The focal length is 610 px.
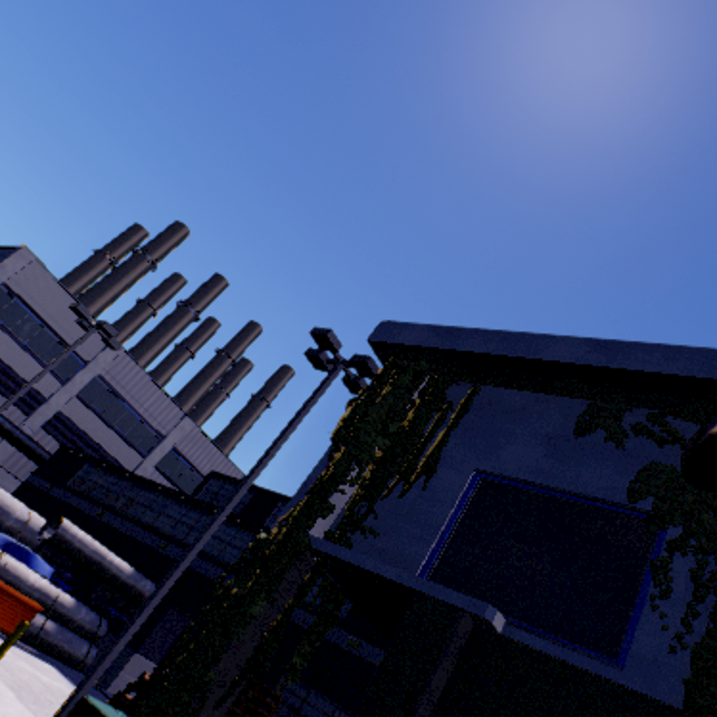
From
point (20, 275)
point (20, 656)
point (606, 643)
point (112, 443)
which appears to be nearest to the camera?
point (606, 643)

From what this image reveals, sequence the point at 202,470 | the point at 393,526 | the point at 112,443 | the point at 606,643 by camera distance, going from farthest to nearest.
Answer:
the point at 202,470 > the point at 112,443 > the point at 393,526 > the point at 606,643

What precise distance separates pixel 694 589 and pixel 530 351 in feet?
17.9

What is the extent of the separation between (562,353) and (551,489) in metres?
2.73

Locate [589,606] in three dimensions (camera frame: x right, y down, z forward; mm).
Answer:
(3737, 3987, 9450)

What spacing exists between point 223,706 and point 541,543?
6.47 meters

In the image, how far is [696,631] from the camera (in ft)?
27.2

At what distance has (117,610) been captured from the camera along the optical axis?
28.4m

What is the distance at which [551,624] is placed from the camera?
31.4 ft

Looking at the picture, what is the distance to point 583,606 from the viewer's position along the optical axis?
9.50 meters

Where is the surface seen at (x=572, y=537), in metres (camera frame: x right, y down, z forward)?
(3.81, 3.17, 10.42)

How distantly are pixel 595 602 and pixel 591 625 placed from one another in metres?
0.37

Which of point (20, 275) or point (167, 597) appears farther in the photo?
point (20, 275)

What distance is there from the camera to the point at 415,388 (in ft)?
46.9

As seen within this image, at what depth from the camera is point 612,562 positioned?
9.74 meters

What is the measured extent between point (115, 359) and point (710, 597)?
4335 centimetres

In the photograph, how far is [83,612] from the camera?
26.7 metres

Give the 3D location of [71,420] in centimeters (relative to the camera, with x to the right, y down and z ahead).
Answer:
(-1841, 409, 4441)

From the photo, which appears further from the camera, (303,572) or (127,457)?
(127,457)

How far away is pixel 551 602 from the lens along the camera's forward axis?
32.2 feet

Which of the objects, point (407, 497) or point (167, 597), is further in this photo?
point (167, 597)

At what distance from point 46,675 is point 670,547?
64.8ft

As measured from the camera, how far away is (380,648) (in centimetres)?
2072
